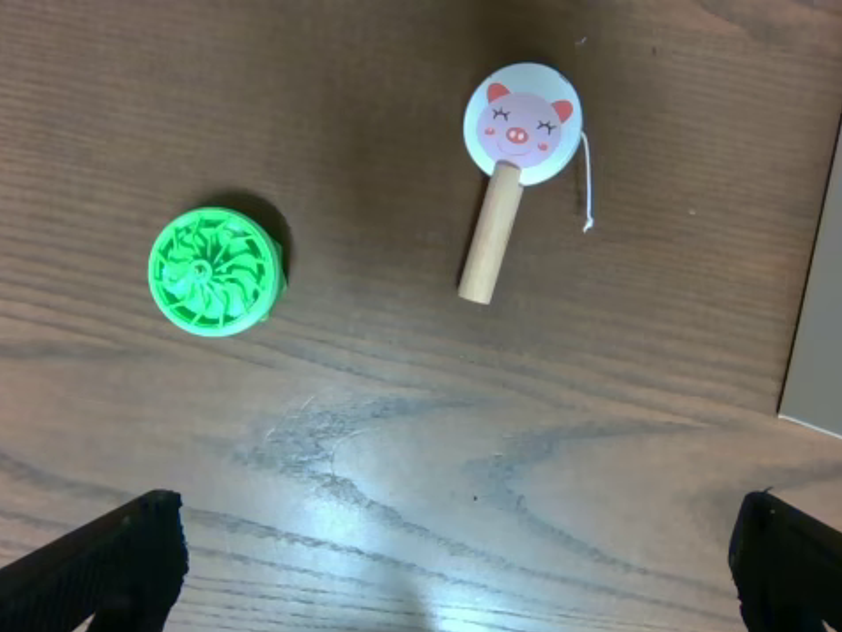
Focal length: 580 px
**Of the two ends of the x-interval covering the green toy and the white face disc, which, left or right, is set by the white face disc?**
Right

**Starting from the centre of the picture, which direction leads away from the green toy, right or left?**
Right

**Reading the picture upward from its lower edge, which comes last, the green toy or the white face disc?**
The white face disc

